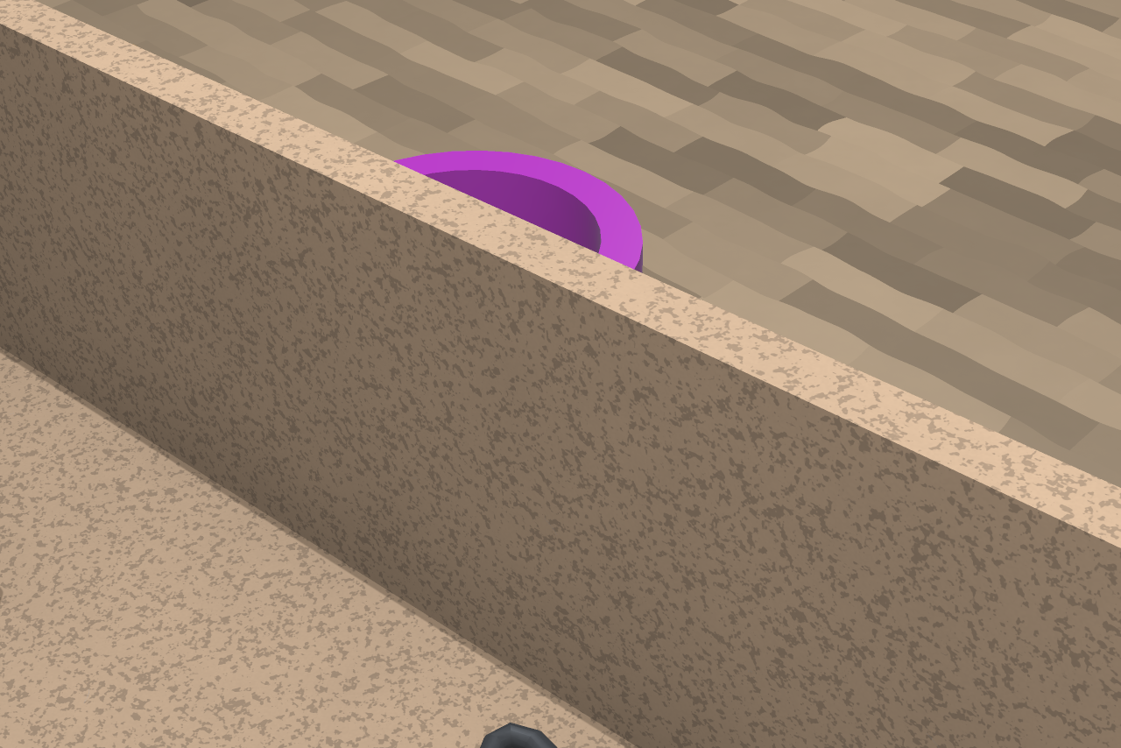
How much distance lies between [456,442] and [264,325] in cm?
6.3

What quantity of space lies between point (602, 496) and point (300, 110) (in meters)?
1.61

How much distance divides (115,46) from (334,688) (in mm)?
163

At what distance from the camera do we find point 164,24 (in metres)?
2.10

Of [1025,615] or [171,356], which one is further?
[171,356]

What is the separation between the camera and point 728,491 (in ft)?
1.14

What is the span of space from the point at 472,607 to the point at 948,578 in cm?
14.4

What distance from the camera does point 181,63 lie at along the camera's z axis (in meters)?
2.02

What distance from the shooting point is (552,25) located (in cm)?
207.9

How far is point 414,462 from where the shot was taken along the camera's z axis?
1.365 ft

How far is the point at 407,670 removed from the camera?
43.0cm

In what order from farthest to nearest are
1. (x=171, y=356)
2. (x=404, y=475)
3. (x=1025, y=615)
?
(x=171, y=356) > (x=404, y=475) > (x=1025, y=615)

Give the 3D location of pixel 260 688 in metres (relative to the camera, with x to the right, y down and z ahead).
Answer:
(-0.071, 0.074, 0.426)

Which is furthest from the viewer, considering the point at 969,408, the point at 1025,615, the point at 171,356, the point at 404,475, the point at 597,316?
the point at 969,408

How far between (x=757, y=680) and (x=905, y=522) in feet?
0.21

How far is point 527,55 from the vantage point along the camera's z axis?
2.02 metres

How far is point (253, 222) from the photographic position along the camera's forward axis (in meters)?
0.41

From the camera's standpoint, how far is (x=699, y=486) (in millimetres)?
351

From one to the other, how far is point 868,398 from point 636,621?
91 mm

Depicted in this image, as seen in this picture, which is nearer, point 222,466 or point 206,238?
point 206,238

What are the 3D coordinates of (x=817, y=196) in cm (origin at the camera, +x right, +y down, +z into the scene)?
(25.1, -17.3, 176.7)

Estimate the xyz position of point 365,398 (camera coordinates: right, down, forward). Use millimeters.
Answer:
(-45, 6, 417)
